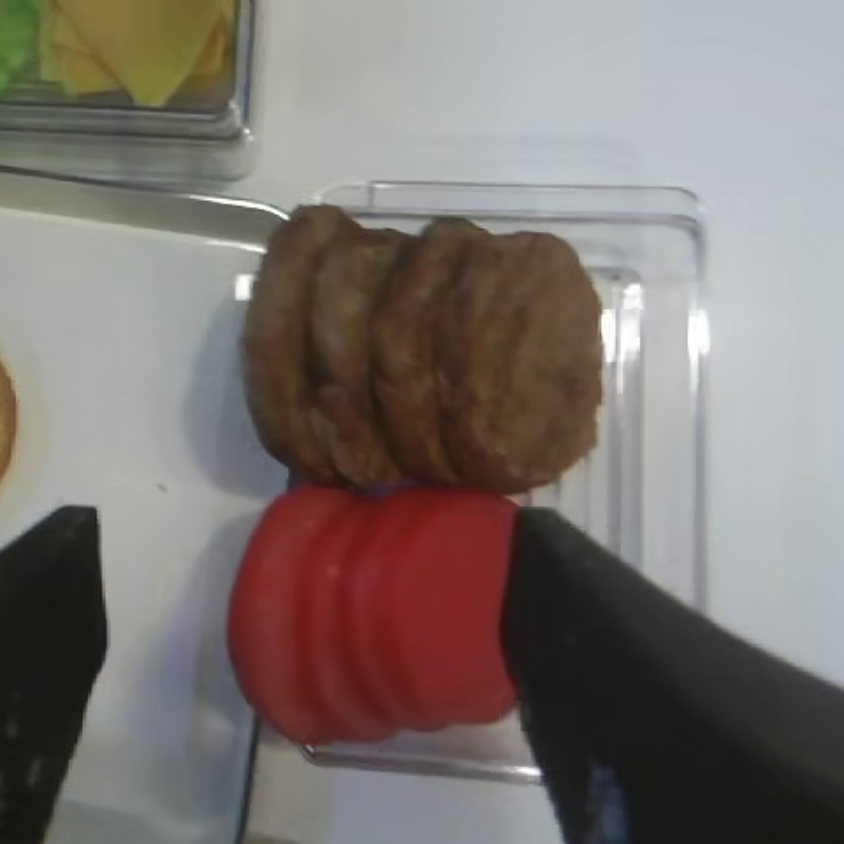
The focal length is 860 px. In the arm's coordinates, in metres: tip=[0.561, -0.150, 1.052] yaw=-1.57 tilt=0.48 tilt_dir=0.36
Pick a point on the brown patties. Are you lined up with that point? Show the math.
Brown patties: at (426, 352)
Spot straight below the gripper: (389, 506)
Gap right in the image ~ 0.013 m
Gap up in the image ~ 0.050 m
Image right, in the arm's axes = (cos(yaw), sin(yaw)) = (cos(-1.57), sin(-1.57)) = (0.001, -1.000)
Image up, in the arm's axes = (-sin(yaw), cos(yaw)) = (1.000, 0.001)
Move = gap right * image right + gap up * image up = 0.013 * (0.001, -1.000) + 0.050 * (1.000, 0.001) = (0.050, -0.013) m
Target = tip + move = (0.561, -0.150) + (0.050, -0.013) = (0.611, -0.163) m
Distance to move = sqrt(0.050**2 + (-0.013)**2) = 0.052 m
Lined up (within 0.02 m)? 0.052 >= 0.02, so no
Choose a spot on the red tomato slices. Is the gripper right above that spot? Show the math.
Red tomato slices: at (373, 607)
Spot straight below the gripper: (389, 506)
Gap right in the image ~ -0.004 m
Gap up in the image ~ -0.031 m
Image right, in the arm's axes = (cos(yaw), sin(yaw)) = (cos(-1.57), sin(-1.57)) = (0.001, -1.000)
Image up, in the arm's axes = (-sin(yaw), cos(yaw)) = (1.000, 0.001)
Move = gap right * image right + gap up * image up = -0.004 * (0.001, -1.000) + (-0.031) * (1.000, 0.001) = (-0.031, 0.004) m
Target = tip + move = (0.561, -0.150) + (-0.031, 0.004) = (0.530, -0.146) m
Distance to move = sqrt((-0.031)**2 + 0.004**2) = 0.031 m
Lined up (within 0.02 m)? 0.031 >= 0.02, so no
